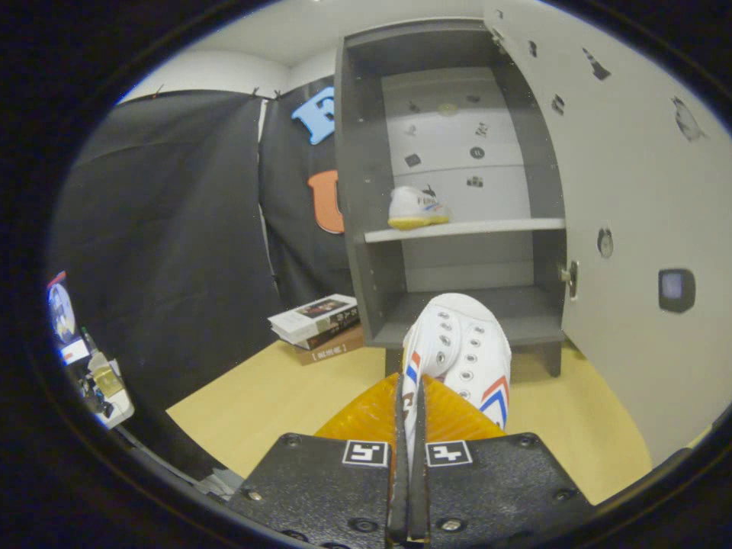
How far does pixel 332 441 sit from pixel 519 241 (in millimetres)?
633

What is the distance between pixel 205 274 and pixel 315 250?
1.595 ft

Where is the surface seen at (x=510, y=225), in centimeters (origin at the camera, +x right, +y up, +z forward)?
(22.1, 9.0, 32.7)

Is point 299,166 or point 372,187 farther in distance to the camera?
point 299,166

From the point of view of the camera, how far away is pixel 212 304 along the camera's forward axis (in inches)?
33.57

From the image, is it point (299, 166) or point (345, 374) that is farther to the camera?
point (299, 166)

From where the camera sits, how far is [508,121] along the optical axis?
462 mm

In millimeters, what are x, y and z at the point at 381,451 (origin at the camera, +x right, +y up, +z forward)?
(2, -70, 63)

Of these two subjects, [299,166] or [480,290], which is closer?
[480,290]

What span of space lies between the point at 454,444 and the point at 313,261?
0.994 metres

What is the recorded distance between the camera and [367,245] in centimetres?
43.6

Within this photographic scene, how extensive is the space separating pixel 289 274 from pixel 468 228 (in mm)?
900

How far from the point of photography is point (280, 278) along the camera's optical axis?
1.116 meters

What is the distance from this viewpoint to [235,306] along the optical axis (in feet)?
3.091

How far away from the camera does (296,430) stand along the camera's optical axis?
36.3 centimetres

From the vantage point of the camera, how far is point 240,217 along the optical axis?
37.52 inches

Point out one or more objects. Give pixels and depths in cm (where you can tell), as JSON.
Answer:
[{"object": "wooden table", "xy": [269, 396], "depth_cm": 47.7}, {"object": "white sneaker", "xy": [461, 353]}, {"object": "grey shoe cabinet", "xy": [361, 197], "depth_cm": 42.3}]

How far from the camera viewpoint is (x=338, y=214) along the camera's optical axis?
0.929 m
